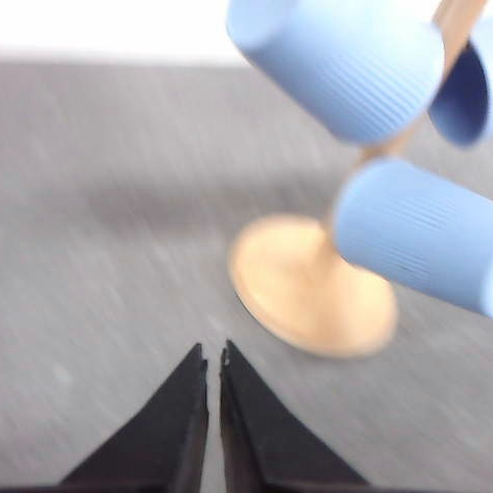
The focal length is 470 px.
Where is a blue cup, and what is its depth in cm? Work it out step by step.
Position in the image: (433, 236)
Opposite edges: (419, 289), (461, 187)
Apparent size = √((461 - 419)² + (289 - 187)²) = 110 px
Actual size ≈ 6.9 cm
Depth = focal length × actual size / apparent size = 470 × 6.9 / 110 = 29.5 cm
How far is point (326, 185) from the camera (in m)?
0.57
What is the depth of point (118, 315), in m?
0.37
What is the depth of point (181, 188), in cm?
51.1
